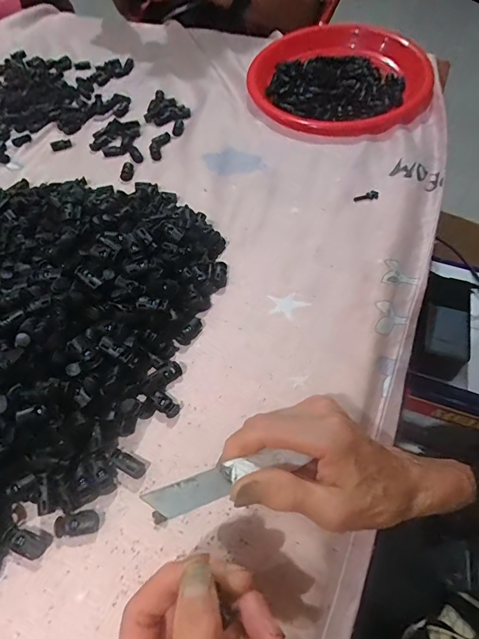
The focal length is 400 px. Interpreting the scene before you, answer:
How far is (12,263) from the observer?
0.38m

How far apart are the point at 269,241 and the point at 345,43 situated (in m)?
0.43

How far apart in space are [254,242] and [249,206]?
0.06 m

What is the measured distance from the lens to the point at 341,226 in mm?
435

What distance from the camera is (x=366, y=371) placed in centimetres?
33.6

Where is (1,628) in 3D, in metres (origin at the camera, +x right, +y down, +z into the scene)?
(-0.145, 0.188, 0.245)

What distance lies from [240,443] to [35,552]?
15.7cm

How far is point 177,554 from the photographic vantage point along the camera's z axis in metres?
0.27

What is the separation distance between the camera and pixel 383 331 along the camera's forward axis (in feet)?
1.18

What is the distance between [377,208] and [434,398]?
0.25 metres

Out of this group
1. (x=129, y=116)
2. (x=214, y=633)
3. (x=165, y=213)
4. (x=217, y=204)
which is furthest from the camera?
(x=129, y=116)

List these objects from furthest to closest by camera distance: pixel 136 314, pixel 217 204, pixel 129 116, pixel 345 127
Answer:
pixel 129 116 > pixel 345 127 > pixel 217 204 > pixel 136 314

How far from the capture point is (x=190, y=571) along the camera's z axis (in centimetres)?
19.7

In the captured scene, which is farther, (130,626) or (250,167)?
(250,167)

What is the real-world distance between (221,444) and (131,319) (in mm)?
126

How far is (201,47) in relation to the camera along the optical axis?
738 millimetres

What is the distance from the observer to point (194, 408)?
1.063 ft

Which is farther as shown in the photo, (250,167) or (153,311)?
(250,167)

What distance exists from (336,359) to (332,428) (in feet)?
0.39

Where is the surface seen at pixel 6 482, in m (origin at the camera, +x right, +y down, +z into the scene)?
(-0.157, 0.110, 0.272)

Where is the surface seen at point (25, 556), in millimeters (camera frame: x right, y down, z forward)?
(-140, 156, 265)

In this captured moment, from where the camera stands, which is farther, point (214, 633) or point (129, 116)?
point (129, 116)

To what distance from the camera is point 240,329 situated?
1.208 feet
